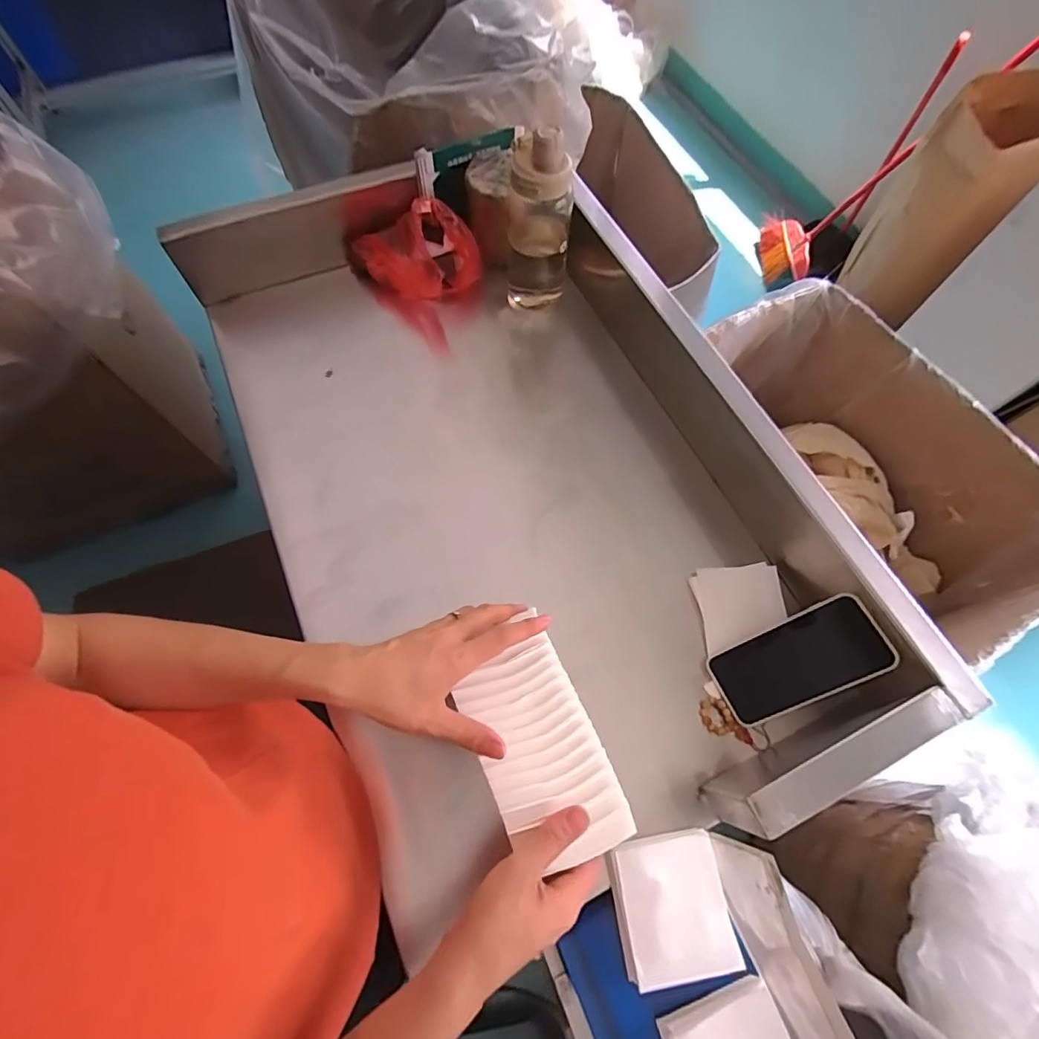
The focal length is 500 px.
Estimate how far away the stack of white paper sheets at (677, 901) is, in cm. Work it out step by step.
Edge pixels: (656, 835), (691, 983)
Real size ≈ 12.8 cm
Size in pixels = sqrt((691 - 656)^2 + (983 - 835)^2) = 152 px
Depth = focal length * real size / size in pixels = 500 * 12.8 / 152 = 42.1 cm
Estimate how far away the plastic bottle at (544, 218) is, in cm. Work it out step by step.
Edge pixels: (541, 127), (538, 308)
Real size ≈ 23.1 cm
Size in pixels = sqrt((541 - 538)^2 + (308 - 127)^2) = 181 px
Depth = focal length * real size / size in pixels = 500 * 23.1 / 181 = 63.8 cm
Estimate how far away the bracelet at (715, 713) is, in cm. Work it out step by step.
Edge pixels: (704, 697), (726, 735)
Real size ≈ 4.4 cm
Size in pixels = sqrt((726 - 704)^2 + (735 - 697)^2) = 44 px
Depth = focal length * real size / size in pixels = 500 * 4.4 / 44 = 50.0 cm
